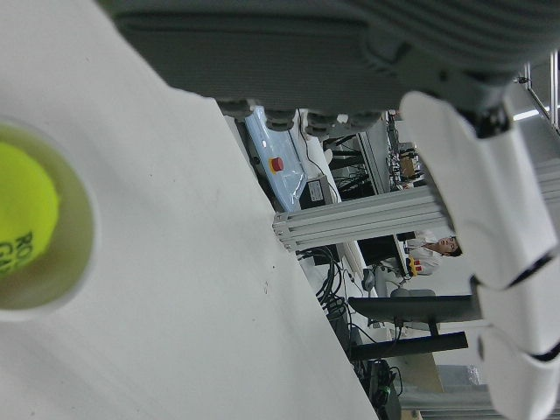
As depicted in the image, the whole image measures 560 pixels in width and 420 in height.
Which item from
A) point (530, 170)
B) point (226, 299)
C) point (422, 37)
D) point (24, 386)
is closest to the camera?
point (422, 37)

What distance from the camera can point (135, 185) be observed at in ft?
1.25

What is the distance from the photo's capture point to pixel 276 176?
728mm

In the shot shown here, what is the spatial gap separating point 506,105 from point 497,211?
0.078 feet

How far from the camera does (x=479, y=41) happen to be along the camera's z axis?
63 millimetres

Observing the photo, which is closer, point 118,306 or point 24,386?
point 24,386

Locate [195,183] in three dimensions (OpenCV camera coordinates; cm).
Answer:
(-10.1, -3.1, 47.5)

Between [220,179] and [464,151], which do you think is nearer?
[464,151]

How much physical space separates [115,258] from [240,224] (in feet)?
0.81

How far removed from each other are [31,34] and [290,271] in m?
0.51

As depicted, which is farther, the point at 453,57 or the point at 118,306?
the point at 118,306

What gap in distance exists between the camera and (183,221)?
43.2cm

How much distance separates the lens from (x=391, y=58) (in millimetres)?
77

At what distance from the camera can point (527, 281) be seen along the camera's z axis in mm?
98

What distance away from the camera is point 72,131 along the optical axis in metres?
0.33

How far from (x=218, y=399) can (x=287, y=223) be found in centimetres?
31.2

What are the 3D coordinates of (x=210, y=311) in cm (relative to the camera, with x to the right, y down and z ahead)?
(-7.9, 11.3, 45.2)

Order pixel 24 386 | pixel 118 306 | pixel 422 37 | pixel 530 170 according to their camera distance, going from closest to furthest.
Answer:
pixel 422 37 → pixel 530 170 → pixel 24 386 → pixel 118 306

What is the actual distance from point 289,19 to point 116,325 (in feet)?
1.01

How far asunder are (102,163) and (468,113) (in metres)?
0.33

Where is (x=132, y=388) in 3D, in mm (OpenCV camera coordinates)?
(-123, 147, 333)

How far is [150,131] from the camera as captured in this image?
1.342ft

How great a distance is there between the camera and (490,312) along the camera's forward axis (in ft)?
0.37
